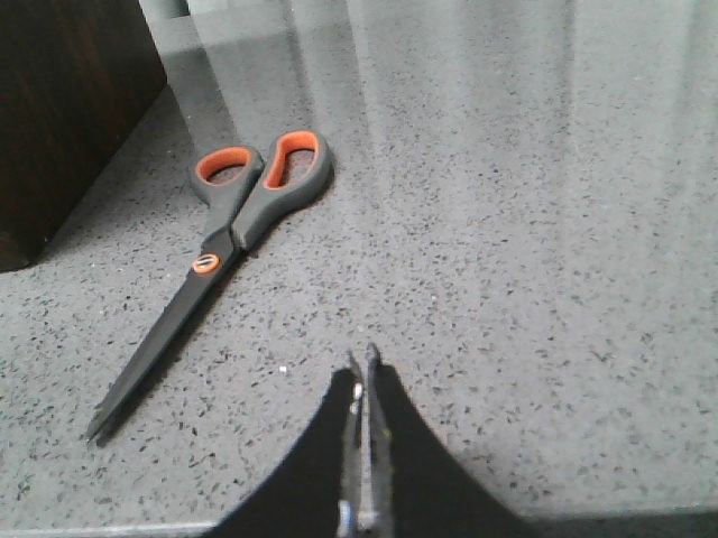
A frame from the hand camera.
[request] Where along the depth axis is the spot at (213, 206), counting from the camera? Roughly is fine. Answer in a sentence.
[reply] Seen from the camera, the spot at (213, 206) lies at a depth of 27 centimetres.
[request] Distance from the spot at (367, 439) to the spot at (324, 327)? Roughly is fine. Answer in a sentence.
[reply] The segment joining the spot at (324, 327) and the spot at (367, 439) has a length of 7 centimetres.
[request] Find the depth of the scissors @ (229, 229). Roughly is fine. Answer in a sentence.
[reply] As far as I can tell, the scissors @ (229, 229) are 25 centimetres from the camera.
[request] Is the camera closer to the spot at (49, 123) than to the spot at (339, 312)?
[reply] no
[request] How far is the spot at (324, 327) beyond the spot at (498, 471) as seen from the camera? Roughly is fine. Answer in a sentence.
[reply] The depth of the spot at (324, 327) exceeds that of the spot at (498, 471) by 5 centimetres.
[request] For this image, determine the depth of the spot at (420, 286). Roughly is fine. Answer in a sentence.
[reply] Relative to the camera, the spot at (420, 286) sits at a depth of 21 centimetres.
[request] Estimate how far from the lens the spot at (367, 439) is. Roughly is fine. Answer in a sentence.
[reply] The distance from the camera to the spot at (367, 439) is 14 centimetres.
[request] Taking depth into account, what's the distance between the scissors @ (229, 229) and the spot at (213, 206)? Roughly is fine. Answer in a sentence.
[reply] The real-world distance between the scissors @ (229, 229) and the spot at (213, 206) is approximately 2 centimetres.
